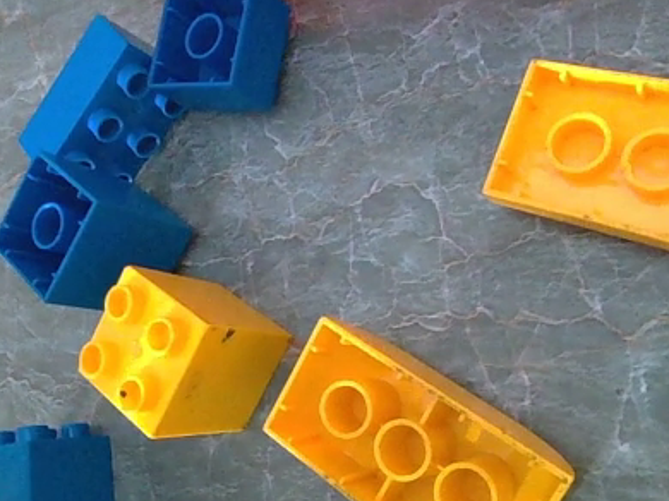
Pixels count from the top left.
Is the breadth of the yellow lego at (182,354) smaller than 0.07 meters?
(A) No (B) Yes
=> B
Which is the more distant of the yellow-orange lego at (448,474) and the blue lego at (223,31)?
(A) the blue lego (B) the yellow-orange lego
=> A
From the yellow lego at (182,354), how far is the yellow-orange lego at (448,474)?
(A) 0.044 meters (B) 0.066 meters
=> B
